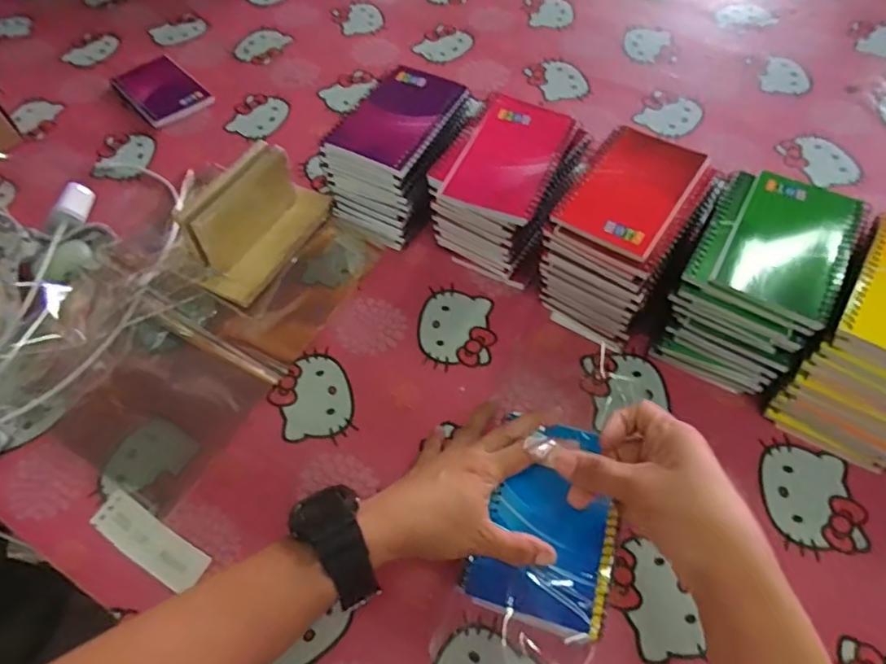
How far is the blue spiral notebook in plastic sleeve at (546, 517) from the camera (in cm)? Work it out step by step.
Edges: (596, 433), (525, 622)
Actual size ≈ 13.9 cm
Size in the image = √((596 - 525)² + (622 - 433)²) = 202 px
Focal length ≈ 560 px
Distance from the camera = focal length × actual size / size in the image = 560 × 13.9 / 202 = 38.5 cm
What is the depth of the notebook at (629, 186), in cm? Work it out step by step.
Edges: (663, 139), (595, 242)
Actual size ≈ 10.3 cm
Size in the image = √((663 - 595)² + (242 - 139)²) = 123 px
Distance from the camera = focal length × actual size / size in the image = 560 × 10.3 / 123 = 46.9 cm
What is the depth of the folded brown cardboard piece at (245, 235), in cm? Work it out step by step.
Edges: (301, 186), (206, 289)
Actual size ≈ 13.9 cm
Size in the image = √((301 - 206)² + (289 - 186)²) = 140 px
Distance from the camera = focal length × actual size / size in the image = 560 × 13.9 / 140 = 55.6 cm
